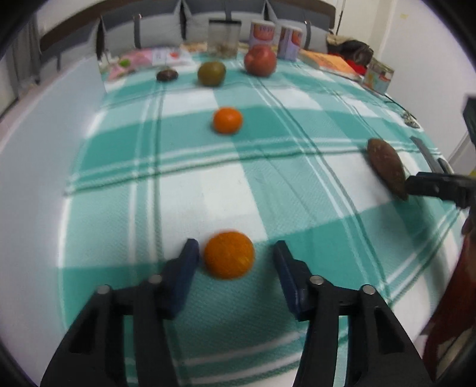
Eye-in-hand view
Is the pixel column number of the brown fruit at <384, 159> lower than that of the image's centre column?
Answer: No
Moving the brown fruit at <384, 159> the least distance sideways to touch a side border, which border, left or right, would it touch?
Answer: Right
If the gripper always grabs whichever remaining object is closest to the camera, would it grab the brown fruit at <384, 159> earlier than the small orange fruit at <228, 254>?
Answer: No
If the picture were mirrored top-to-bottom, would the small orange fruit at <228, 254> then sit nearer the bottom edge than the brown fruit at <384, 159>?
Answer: No
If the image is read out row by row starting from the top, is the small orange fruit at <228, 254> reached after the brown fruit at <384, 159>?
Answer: Yes
